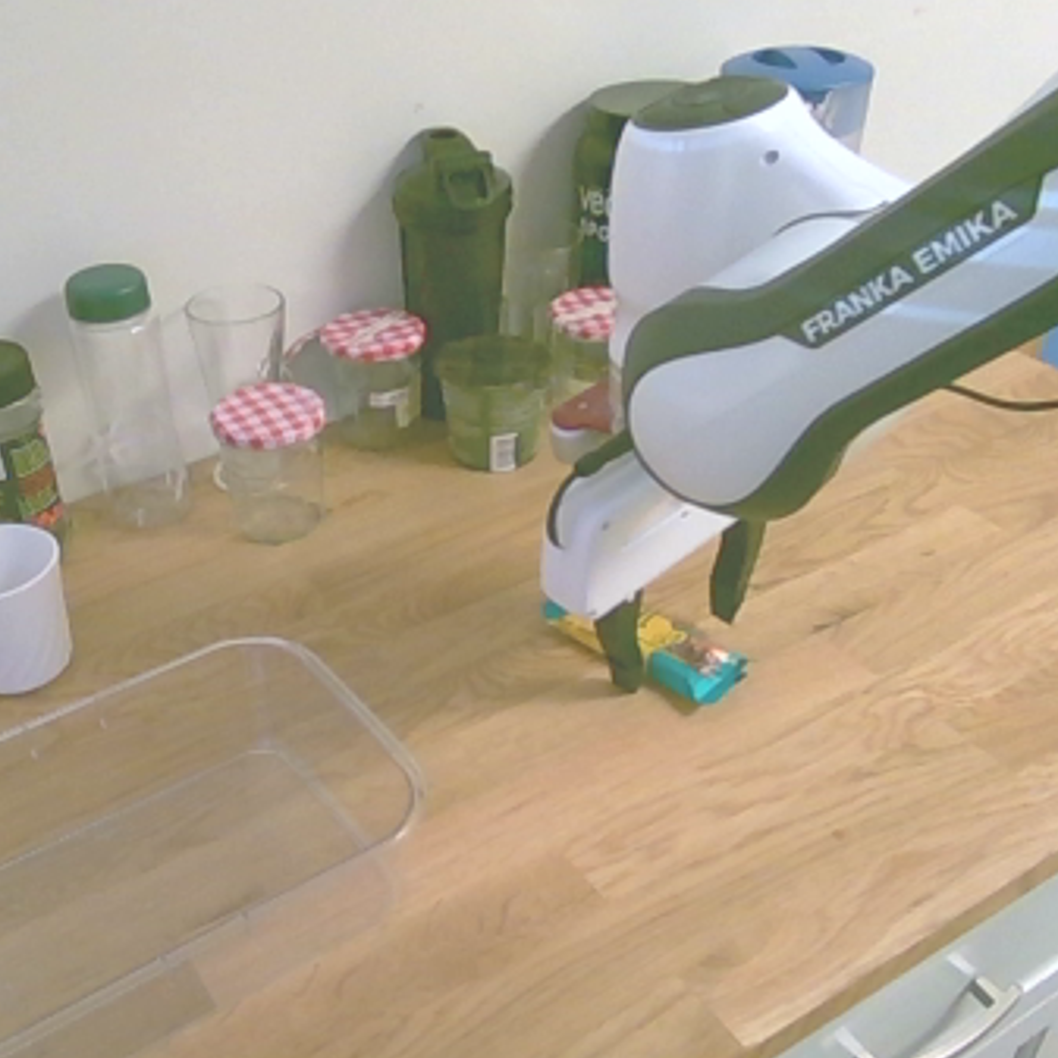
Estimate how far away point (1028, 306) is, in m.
0.380
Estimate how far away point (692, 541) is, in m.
0.686
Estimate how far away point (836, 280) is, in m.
0.417
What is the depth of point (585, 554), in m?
0.631
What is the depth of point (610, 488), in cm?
62.9
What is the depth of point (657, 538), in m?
0.663
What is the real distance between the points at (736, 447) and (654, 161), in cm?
15.1
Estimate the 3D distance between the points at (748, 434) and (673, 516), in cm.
19.9
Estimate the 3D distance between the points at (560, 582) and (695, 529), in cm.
8.9
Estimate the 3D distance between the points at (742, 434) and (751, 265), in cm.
8.0
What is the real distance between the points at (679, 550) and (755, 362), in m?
0.241
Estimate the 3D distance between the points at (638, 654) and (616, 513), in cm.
13.1
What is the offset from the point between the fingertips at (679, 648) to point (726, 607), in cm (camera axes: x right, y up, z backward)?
3.2, 2.6, -0.6
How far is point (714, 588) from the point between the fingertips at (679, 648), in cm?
4.5
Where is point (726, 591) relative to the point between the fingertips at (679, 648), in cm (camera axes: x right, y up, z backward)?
2.9, 3.6, 0.2
